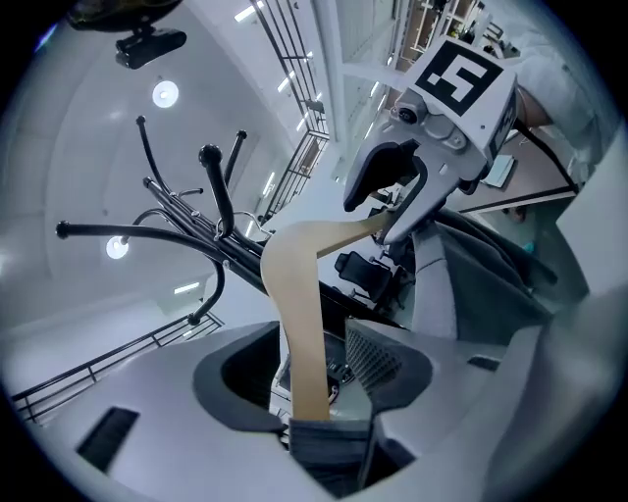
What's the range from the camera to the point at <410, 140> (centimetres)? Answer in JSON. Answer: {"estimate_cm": 11.1}
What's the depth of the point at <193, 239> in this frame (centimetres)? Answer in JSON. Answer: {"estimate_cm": 17.2}
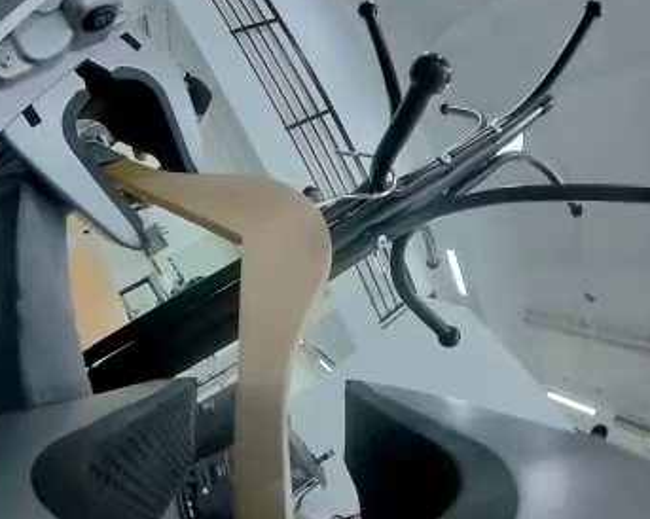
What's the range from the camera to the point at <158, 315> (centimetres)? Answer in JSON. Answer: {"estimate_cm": 17.4}
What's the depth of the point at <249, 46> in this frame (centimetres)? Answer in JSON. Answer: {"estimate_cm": 343.0}
